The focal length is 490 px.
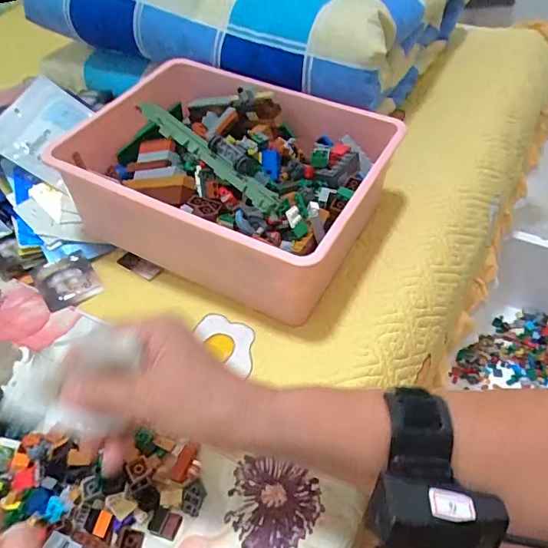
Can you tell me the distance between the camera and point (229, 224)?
45.0 cm

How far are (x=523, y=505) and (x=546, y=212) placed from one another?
1.197 m

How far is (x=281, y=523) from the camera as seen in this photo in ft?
1.153

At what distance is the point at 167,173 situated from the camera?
0.491 m

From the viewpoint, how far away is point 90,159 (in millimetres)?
549

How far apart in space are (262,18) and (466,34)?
0.449 metres

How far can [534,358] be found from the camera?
923 mm

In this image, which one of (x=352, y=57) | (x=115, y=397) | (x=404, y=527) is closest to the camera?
(x=404, y=527)

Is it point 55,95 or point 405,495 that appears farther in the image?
point 55,95

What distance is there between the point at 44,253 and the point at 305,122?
1.102 ft

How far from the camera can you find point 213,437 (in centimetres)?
27.8

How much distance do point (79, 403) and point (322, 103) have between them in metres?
0.409

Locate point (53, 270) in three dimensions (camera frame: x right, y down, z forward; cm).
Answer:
(-24.1, -0.4, 53.7)

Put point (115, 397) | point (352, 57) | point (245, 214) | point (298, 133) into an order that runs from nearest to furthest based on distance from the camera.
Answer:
point (115, 397) < point (245, 214) < point (352, 57) < point (298, 133)

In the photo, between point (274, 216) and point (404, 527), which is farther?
point (274, 216)

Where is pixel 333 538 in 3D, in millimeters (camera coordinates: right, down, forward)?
(42, 189, 351)

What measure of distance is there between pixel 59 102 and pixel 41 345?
31.4 cm

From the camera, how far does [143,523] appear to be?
35.3 cm

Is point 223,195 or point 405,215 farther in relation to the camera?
point 405,215

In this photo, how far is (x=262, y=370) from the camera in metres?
0.451

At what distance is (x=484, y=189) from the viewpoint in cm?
62.4

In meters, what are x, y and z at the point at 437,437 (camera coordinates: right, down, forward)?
(0.093, 0.093, 0.280)

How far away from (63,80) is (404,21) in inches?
20.35
